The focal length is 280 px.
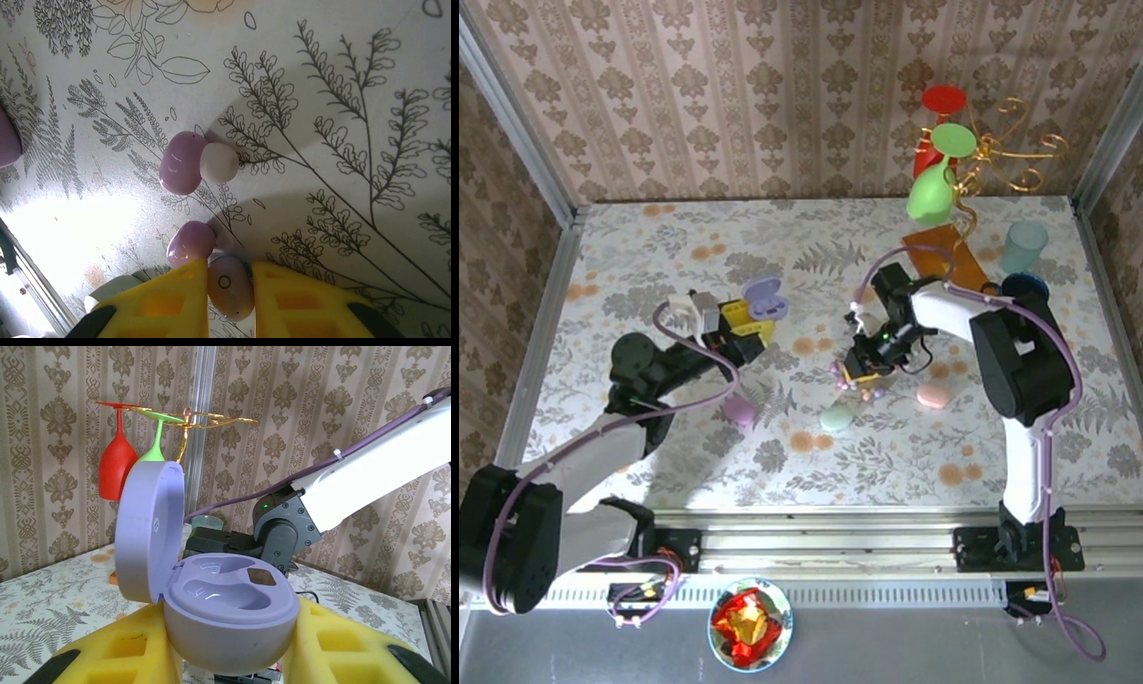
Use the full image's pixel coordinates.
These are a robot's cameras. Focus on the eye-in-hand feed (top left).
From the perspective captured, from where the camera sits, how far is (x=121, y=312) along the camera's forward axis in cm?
6.1

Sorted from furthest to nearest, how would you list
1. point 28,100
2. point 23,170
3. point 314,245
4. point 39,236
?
1. point 39,236
2. point 23,170
3. point 28,100
4. point 314,245

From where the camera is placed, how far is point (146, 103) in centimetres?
10.2

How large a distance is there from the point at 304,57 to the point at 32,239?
0.307 metres

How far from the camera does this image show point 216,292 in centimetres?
9.0

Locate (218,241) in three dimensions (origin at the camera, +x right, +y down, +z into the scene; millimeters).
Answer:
(-3, 27, 103)

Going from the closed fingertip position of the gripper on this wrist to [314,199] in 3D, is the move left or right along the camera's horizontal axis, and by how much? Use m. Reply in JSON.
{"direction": "right", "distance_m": 0.022}

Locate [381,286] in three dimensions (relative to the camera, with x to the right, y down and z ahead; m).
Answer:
(0.040, 0.031, 0.071)

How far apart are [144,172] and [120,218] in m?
0.042

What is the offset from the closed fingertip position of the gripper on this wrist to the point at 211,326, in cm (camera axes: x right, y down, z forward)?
(-0.9, 3.7, 3.3)

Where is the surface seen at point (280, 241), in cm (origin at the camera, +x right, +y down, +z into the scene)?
(1.6, 2.3, 8.6)

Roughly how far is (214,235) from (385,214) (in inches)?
2.28

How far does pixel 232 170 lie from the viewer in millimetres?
81

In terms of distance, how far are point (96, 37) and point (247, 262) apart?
0.104 m

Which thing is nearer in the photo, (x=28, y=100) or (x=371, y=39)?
(x=371, y=39)

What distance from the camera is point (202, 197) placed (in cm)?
10.1

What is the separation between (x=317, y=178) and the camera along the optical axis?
0.236ft

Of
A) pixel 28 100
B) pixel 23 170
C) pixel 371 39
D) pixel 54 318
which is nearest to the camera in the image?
pixel 371 39

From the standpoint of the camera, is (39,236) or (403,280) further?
(39,236)

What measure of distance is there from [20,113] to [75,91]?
0.082 meters

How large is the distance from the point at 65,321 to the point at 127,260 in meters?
0.220

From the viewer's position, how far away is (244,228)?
93 mm

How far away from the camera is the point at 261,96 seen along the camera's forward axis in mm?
74

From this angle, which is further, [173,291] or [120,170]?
[120,170]

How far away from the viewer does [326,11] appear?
0.058 metres

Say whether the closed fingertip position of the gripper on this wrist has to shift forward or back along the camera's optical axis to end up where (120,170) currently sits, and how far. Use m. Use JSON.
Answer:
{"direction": "forward", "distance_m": 0.035}

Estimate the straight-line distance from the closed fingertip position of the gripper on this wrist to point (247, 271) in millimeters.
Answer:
8
